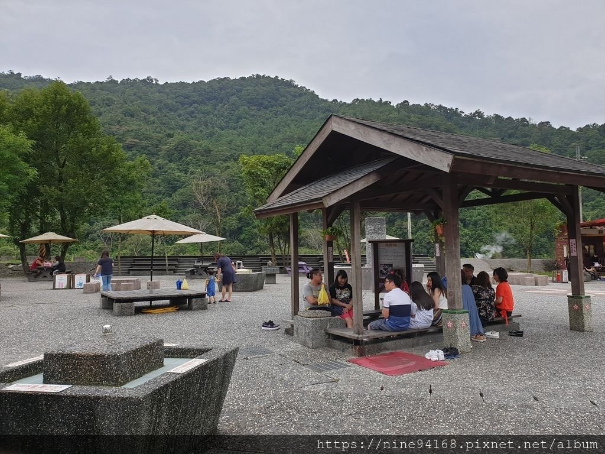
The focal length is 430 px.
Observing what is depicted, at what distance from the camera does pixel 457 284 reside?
6.04 metres

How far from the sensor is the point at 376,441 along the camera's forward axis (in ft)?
10.8

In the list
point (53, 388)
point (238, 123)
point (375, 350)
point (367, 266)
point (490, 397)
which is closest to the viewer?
point (53, 388)

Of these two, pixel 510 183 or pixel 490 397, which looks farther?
pixel 510 183

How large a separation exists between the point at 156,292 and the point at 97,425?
9000 mm

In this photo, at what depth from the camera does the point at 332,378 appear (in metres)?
5.01

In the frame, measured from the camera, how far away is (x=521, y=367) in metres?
5.32

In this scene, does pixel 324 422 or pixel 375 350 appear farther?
pixel 375 350

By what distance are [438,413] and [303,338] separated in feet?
10.1

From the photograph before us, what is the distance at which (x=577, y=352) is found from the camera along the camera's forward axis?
20.2 feet

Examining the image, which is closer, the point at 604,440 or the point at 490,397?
the point at 604,440

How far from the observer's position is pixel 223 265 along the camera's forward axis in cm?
1235

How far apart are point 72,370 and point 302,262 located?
23.9 m

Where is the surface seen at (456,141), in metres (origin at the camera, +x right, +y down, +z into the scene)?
(2.53, -1.40, 7.12)

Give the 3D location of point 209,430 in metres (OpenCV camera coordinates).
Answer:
(-0.70, 1.52, 3.25)

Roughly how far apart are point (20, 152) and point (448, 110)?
207 feet

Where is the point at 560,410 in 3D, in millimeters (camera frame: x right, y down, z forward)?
(2325, 1654, 3918)

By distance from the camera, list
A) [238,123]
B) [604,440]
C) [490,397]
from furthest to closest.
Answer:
1. [238,123]
2. [490,397]
3. [604,440]

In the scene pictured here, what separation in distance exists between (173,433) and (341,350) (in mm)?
3973

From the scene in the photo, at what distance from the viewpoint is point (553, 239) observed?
126ft

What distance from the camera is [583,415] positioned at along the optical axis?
12.5ft

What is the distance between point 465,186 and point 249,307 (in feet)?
22.2

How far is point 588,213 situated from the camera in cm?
3466
